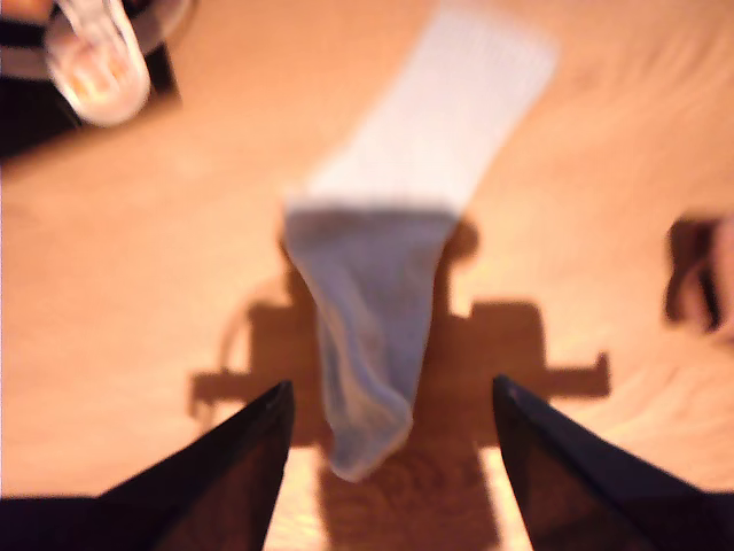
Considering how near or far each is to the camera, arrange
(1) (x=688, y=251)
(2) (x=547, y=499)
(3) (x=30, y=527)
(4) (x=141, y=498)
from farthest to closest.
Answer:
(1) (x=688, y=251) > (2) (x=547, y=499) > (4) (x=141, y=498) > (3) (x=30, y=527)

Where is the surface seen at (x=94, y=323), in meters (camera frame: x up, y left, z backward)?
(-0.018, 0.121, -0.225)

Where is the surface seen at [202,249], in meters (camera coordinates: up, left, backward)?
(0.014, 0.075, -0.226)

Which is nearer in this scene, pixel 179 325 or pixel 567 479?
pixel 567 479

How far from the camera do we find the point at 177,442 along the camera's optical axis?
0.713 feet

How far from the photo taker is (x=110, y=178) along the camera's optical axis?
0.761 feet

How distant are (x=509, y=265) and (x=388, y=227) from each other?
5.3 centimetres

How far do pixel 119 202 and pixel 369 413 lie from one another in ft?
0.470

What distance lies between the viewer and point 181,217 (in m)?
0.228

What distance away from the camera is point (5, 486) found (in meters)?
0.218

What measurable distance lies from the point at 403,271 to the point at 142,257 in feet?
0.373

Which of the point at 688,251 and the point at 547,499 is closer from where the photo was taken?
the point at 547,499

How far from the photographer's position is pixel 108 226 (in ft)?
0.753

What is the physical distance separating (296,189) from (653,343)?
0.161 meters

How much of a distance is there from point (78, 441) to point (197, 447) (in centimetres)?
15.7

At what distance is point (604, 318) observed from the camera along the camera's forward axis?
0.699 ft

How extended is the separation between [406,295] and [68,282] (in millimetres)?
148

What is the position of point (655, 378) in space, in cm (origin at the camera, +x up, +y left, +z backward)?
(-3.9, -11.3, -21.0)

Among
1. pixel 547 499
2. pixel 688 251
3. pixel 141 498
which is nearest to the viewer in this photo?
pixel 141 498

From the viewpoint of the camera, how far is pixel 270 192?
8.94 inches

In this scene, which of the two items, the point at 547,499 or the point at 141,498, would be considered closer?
the point at 141,498

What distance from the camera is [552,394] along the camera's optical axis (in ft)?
0.691

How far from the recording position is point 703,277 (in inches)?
8.35
